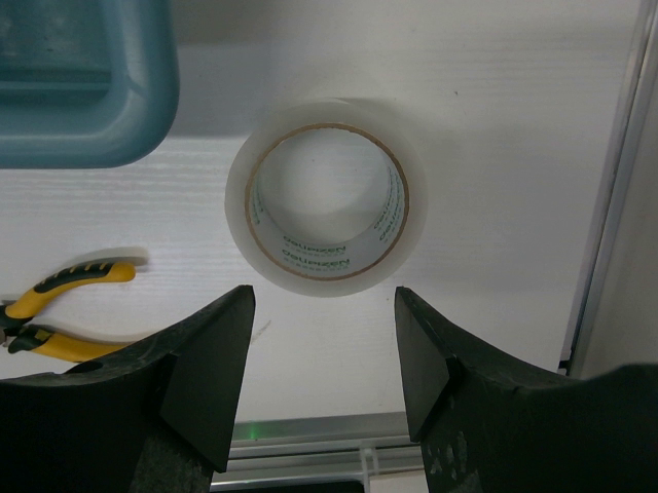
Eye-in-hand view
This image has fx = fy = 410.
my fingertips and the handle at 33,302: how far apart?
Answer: 20.1cm.
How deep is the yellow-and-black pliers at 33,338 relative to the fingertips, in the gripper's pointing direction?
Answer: 3.4cm.
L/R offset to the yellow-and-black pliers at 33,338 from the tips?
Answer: Left by 18.8cm.
